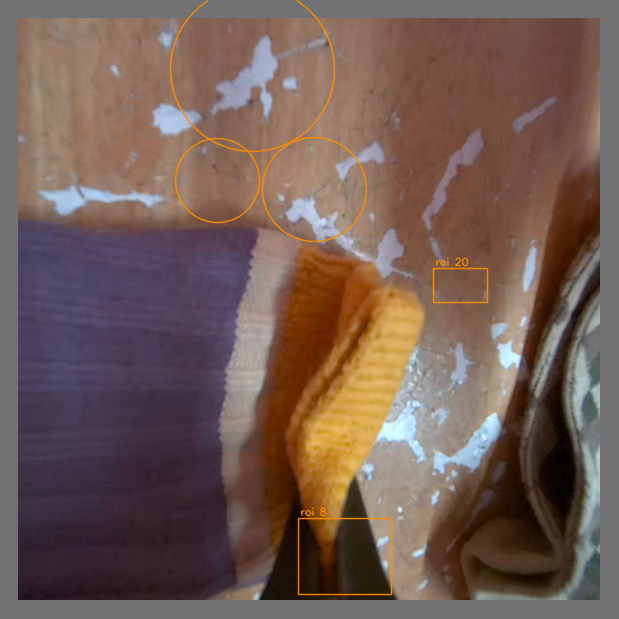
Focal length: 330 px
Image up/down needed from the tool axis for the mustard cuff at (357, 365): up
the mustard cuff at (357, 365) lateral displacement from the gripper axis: right 0.3 inches
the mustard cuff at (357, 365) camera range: 2.7 inches
